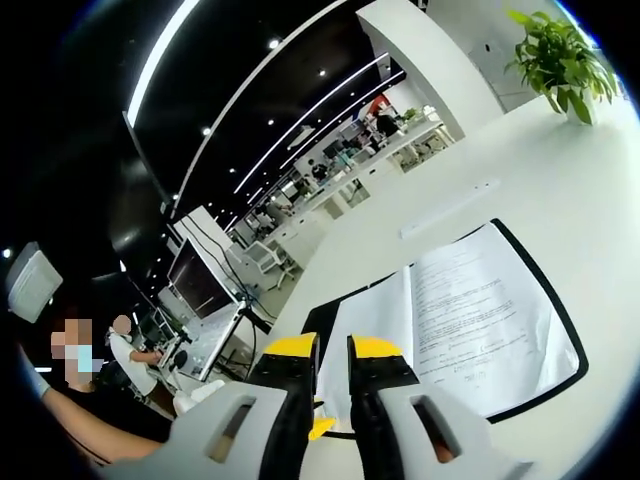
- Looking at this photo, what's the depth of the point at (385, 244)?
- 0.557 m
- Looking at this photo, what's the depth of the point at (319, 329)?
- 0.446 m
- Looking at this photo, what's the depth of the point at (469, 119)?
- 1.830 m
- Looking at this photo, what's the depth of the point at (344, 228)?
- 0.949 m
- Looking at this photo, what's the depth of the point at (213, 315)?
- 0.606 m
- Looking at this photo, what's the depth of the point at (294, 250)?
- 3.130 m
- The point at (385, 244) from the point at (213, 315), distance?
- 0.593 m
